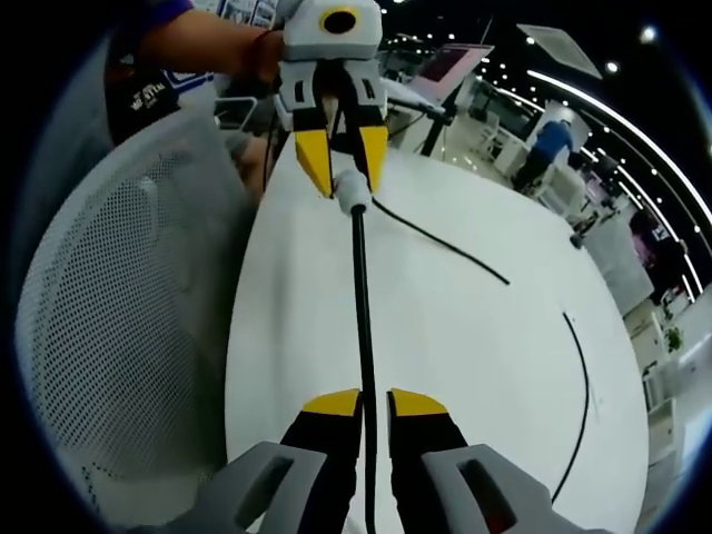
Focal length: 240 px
Input: Which sits closer to the camera, the spot at <484, 152> or the spot at <401, 151>, in this frame?
Output: the spot at <401, 151>
Input: Range to the spot at <518, 294>? A rough figure will do.
Output: 34 centimetres
Input: I want to know how far the spot at <170, 348> is from the camera. A rough figure will do.
Output: 14 centimetres
